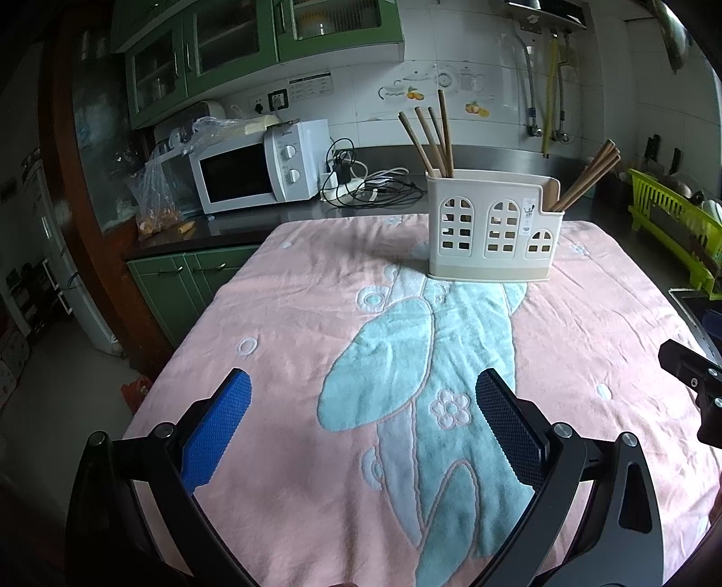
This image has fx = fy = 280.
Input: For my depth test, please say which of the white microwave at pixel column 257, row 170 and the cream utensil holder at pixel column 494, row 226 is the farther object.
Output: The white microwave
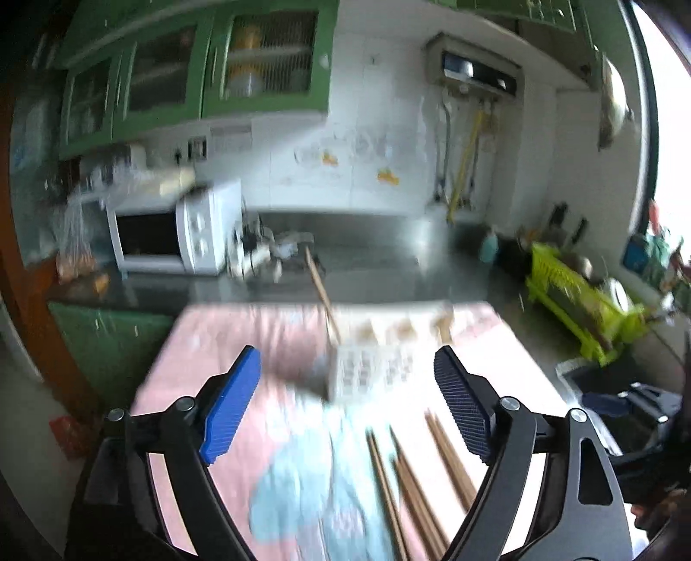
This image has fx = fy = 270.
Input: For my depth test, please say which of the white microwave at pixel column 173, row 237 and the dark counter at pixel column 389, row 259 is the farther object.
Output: The dark counter
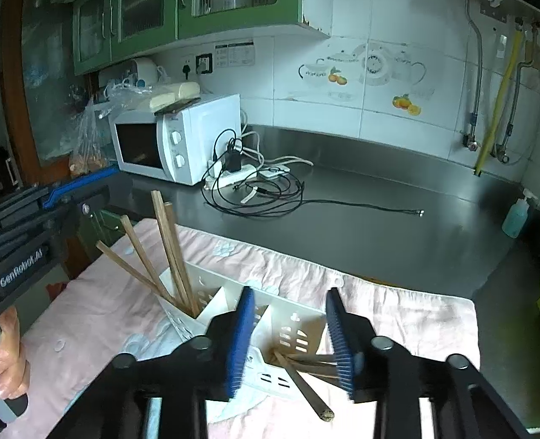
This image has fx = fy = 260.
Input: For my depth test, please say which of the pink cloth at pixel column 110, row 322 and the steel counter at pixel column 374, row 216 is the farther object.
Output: The steel counter
